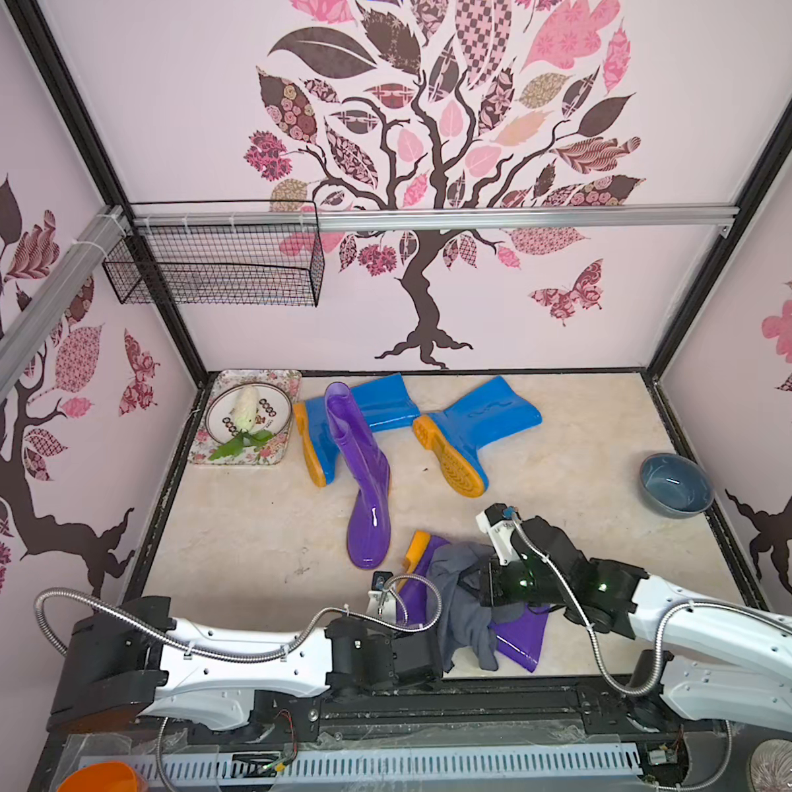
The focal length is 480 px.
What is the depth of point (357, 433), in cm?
90.6
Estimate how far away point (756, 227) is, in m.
0.92
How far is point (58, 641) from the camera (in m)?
0.48
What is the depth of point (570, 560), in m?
0.61
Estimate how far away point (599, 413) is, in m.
1.16
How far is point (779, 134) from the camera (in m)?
0.82
